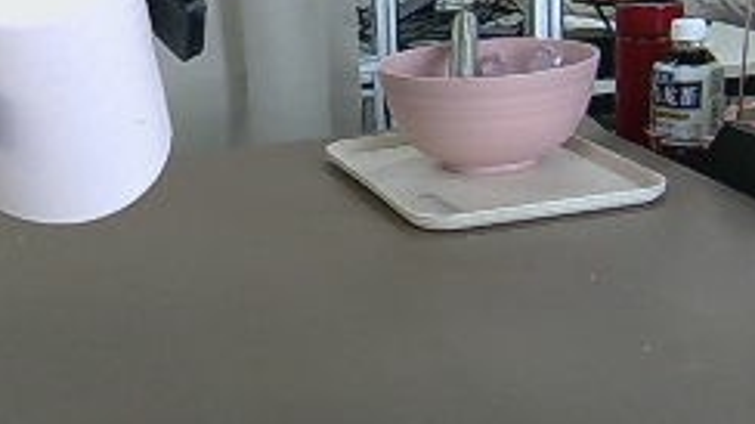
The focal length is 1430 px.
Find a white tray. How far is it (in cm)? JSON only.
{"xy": [583, 174], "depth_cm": 122.4}
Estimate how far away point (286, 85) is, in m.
1.978
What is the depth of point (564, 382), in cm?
82.4
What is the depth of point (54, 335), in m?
0.974
